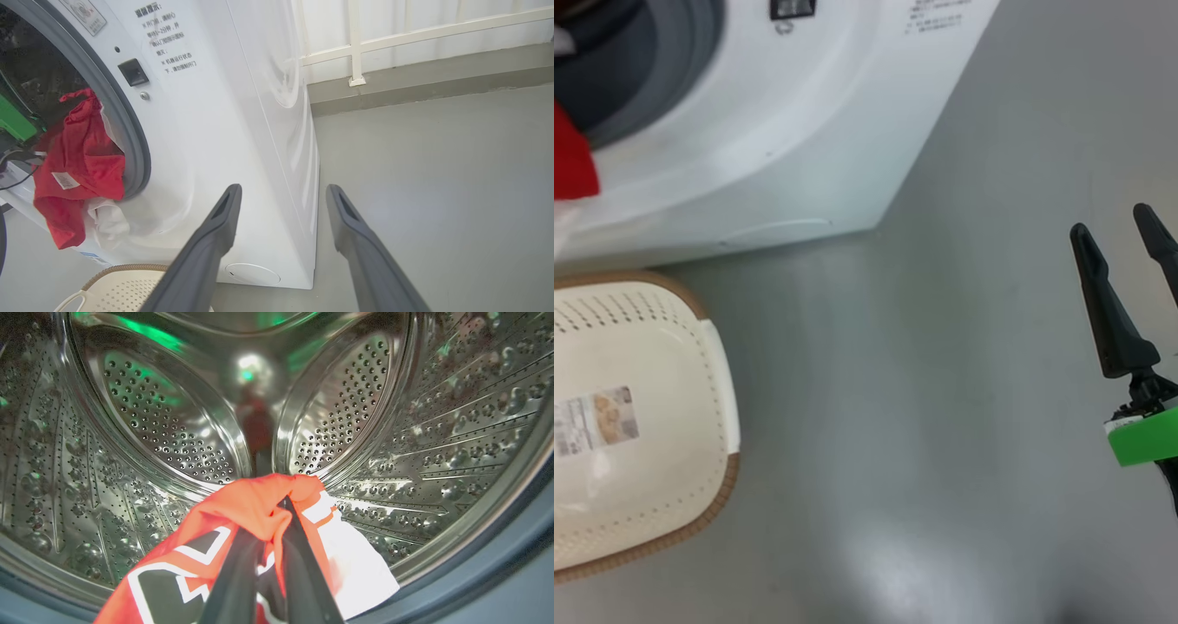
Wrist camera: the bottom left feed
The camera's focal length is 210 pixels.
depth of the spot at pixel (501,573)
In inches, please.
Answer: ~4.8 in
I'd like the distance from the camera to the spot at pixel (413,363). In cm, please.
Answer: ~29.5 cm
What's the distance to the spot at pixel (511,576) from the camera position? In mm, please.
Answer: ~120 mm
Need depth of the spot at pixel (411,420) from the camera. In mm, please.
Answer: ~307 mm
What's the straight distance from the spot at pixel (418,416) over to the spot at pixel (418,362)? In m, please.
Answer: ~0.073 m
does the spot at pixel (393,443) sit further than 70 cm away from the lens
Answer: No
